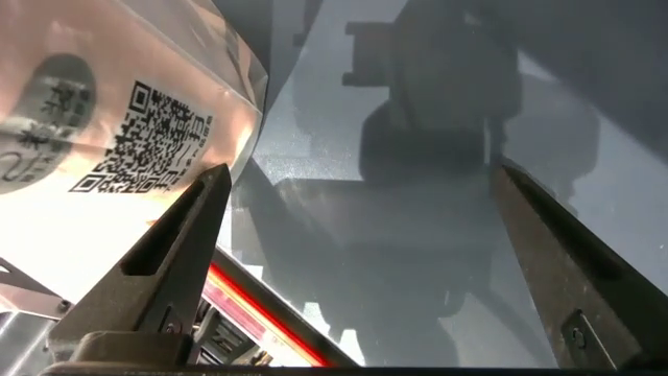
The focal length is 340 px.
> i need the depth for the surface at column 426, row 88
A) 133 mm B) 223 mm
A) 133 mm
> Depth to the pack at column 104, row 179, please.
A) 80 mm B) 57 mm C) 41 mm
A) 80 mm
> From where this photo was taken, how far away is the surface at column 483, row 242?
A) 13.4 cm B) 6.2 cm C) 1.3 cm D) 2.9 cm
A) 13.4 cm
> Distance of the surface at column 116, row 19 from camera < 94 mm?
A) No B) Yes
B) Yes
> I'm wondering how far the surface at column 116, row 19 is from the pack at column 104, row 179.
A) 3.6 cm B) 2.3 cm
A) 3.6 cm
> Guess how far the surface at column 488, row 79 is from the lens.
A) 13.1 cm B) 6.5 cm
A) 13.1 cm
